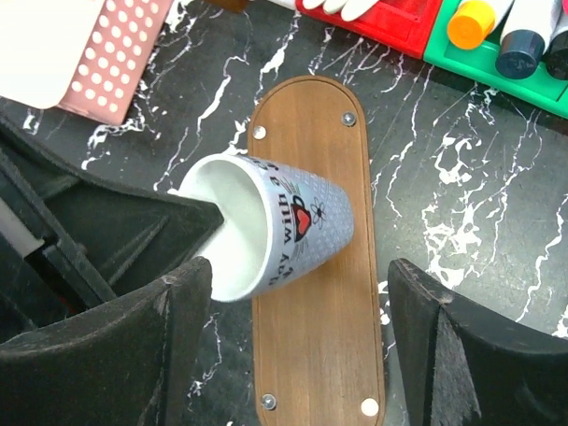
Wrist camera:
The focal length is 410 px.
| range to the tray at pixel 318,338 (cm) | 31.0 |
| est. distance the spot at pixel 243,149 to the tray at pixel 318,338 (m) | 0.181 |
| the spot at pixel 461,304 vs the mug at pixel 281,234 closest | spot at pixel 461,304 |
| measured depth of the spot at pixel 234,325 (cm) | 35.6 |
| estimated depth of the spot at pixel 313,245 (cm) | 20.0 |
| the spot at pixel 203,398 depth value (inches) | 14.0 |
